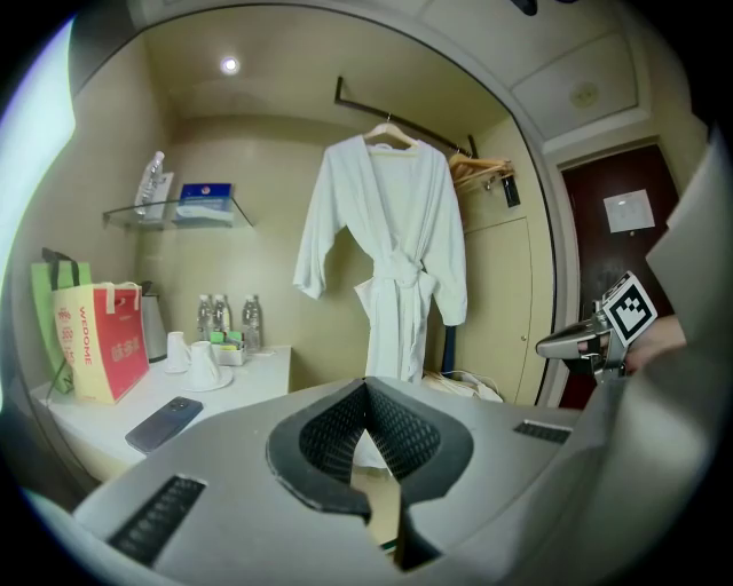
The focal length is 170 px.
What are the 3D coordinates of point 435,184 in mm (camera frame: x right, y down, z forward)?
(244, -352, 500)

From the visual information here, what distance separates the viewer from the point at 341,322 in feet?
2.42

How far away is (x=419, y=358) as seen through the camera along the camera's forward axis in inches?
19.52

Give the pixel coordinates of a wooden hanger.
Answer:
(392, 132)

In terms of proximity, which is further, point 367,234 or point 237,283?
point 237,283

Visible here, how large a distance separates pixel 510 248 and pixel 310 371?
1063mm

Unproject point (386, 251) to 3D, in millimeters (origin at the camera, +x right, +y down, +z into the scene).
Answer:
(70, -113, 491)

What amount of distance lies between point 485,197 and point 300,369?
1.24 meters

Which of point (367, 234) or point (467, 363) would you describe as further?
point (467, 363)

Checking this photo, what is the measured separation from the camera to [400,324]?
1.563 ft

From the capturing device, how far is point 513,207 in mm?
611

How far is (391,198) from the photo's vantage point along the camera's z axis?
0.53 m

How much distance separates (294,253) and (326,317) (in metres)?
0.30

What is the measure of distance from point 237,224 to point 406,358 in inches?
30.13

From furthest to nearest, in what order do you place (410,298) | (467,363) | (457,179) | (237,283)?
(467,363) > (457,179) > (237,283) > (410,298)

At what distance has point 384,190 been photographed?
0.53 metres

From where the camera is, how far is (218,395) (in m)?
0.28

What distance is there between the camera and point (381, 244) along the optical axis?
498 mm
